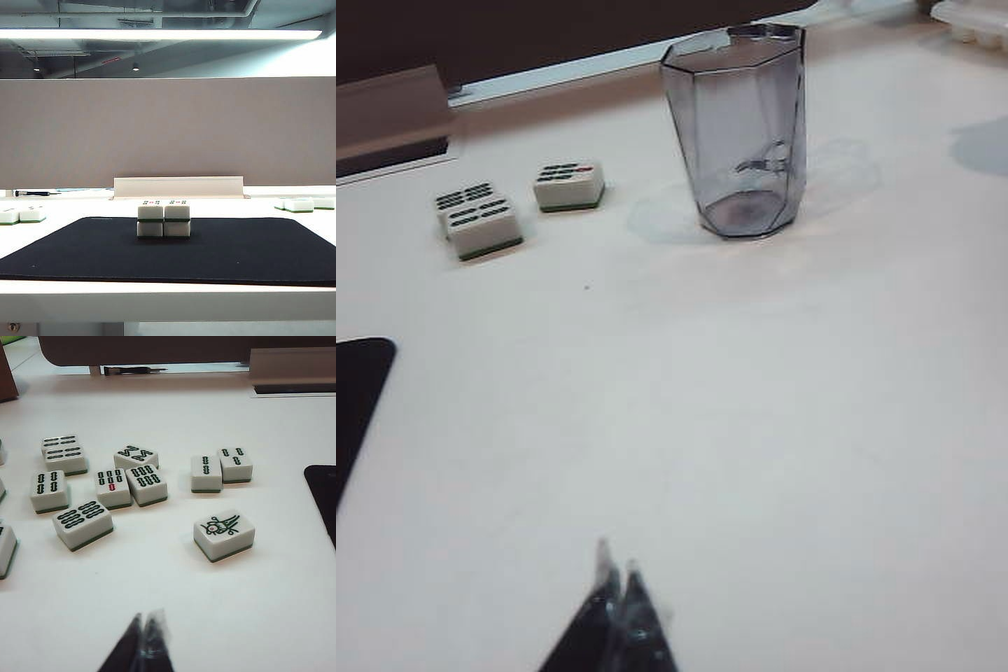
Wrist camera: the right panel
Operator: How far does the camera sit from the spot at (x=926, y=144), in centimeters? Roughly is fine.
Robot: 44 cm
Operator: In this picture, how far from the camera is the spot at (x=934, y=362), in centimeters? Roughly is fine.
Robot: 28 cm
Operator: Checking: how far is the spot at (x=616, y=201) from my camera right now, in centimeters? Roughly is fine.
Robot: 45 cm
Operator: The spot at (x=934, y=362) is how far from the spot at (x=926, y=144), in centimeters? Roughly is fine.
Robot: 23 cm
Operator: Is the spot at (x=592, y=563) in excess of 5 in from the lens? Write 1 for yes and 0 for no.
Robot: 1
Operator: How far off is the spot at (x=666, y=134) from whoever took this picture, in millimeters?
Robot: 539 mm
